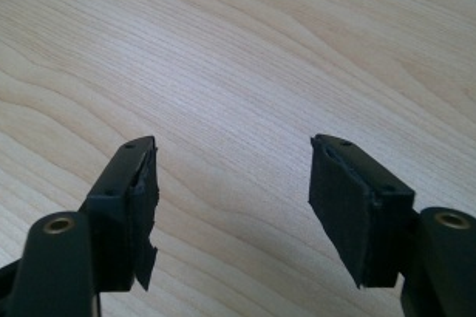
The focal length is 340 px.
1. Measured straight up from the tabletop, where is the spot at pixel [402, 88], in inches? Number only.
0.0
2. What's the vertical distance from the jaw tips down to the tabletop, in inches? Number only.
1.9
